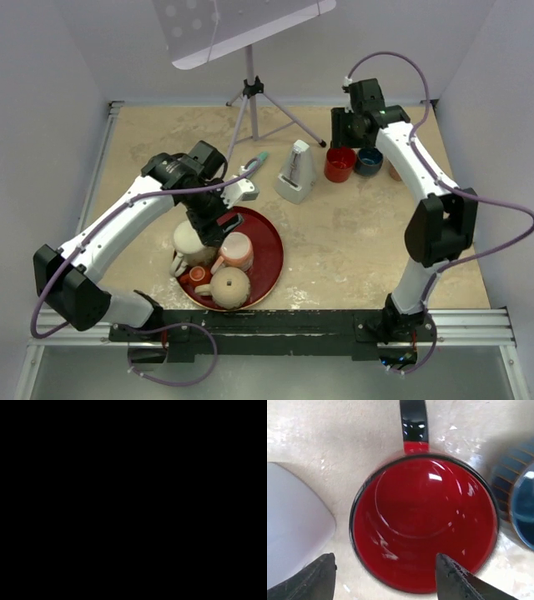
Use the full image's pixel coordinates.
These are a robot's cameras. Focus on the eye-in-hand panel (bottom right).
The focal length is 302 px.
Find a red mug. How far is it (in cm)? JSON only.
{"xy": [424, 520], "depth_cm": 25.6}
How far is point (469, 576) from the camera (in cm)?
11.1
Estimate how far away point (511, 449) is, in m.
0.216
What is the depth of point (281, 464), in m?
0.253
